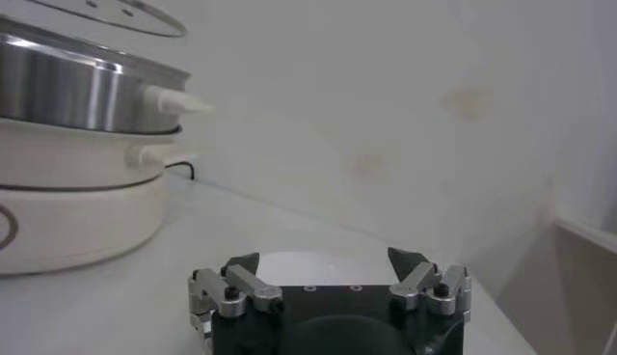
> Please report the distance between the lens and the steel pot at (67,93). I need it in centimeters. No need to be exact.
Somewhere near 27 cm.
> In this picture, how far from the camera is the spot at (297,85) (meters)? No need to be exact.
The spot at (297,85) sits about 0.65 m away.
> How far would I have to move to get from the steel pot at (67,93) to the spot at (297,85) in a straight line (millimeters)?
About 446 mm.
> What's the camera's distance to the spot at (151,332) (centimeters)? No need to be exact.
Roughly 28 cm.
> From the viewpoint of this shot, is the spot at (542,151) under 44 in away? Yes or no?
Yes.
